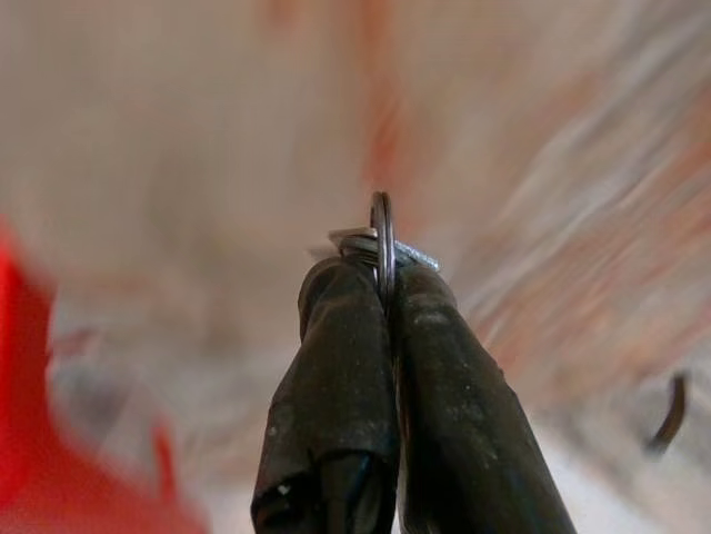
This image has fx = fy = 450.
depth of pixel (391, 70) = 5.2 inches
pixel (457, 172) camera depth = 6.9 inches
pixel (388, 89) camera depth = 5.4 inches
